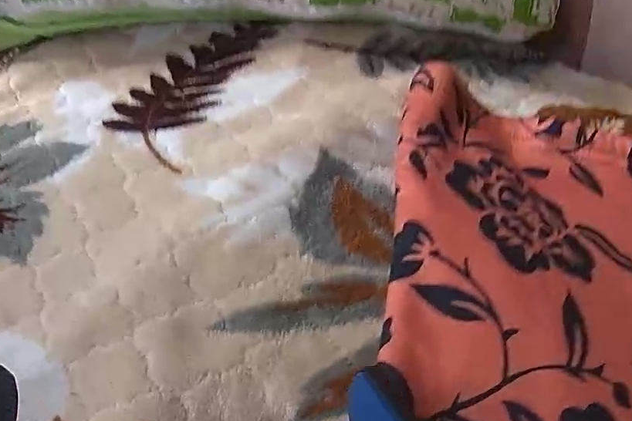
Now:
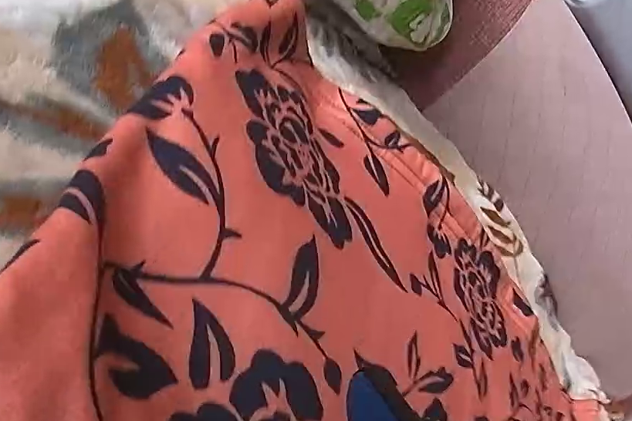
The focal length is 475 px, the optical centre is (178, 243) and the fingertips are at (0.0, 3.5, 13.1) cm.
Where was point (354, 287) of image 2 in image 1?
[613, 306]
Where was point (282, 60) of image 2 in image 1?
[466, 131]
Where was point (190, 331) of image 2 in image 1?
out of view
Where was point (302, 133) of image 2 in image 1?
[518, 192]
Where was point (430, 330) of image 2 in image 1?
out of view
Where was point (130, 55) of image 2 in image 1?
[356, 202]
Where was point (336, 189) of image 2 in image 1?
[564, 224]
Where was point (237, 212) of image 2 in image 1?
[507, 312]
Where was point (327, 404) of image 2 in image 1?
out of view
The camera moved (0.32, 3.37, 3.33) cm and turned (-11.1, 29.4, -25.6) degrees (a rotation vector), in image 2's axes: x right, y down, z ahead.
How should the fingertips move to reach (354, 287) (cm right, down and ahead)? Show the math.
In image 1: (613, 306)
Lens distortion: too large to triangulate
Depth by eye ≈ 17.8 cm
Right of the camera ≈ 7.0 cm
Down from the camera ≈ 1.7 cm
Offset = (right, down, depth) - fingertips = (7.0, 1.7, 17.8) - (0.0, 3.5, 13.1) = (7.0, -1.8, 4.7) cm
Is that point where the fingertips would close? no
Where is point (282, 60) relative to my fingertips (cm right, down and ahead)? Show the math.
In image 1: (466, 131)
Lens distortion: too large to triangulate
Depth by eye ≈ 22.4 cm
Right of the camera ≈ 5.3 cm
Down from the camera ≈ -9.3 cm
Offset = (right, down, depth) - fingertips = (5.3, -9.3, 22.4) - (0.0, 3.5, 13.1) = (5.3, -12.8, 9.3) cm
Is that point where the fingertips would close? no
